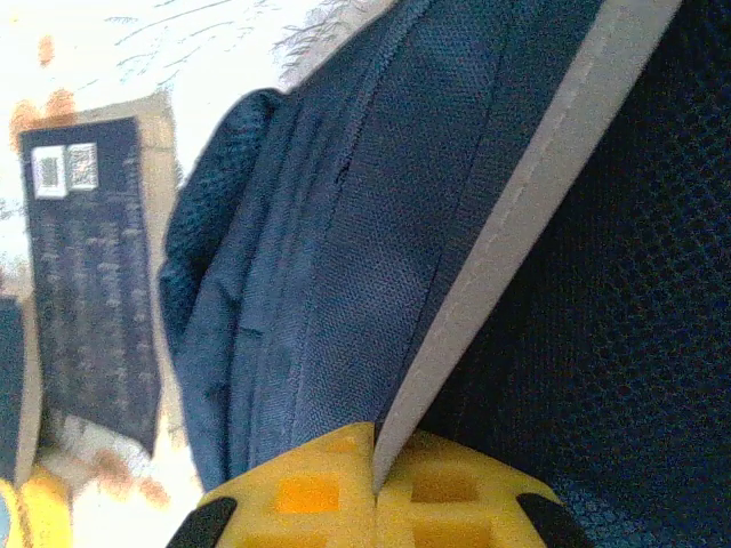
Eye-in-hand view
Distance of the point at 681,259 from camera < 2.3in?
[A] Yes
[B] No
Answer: B
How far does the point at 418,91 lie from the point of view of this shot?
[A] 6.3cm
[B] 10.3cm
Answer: B
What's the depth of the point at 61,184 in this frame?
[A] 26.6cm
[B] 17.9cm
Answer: A
